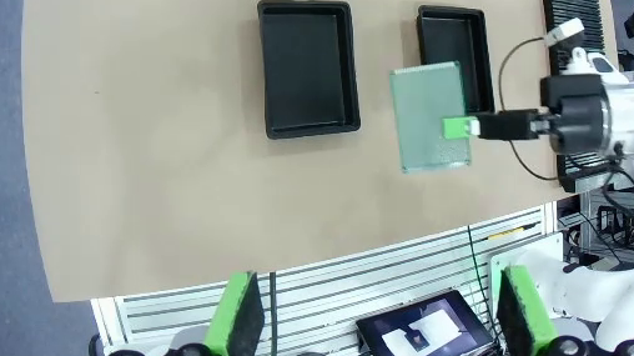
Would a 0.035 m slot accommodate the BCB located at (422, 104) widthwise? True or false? False
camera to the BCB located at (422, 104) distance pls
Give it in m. 0.514
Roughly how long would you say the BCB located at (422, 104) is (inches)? 4.7
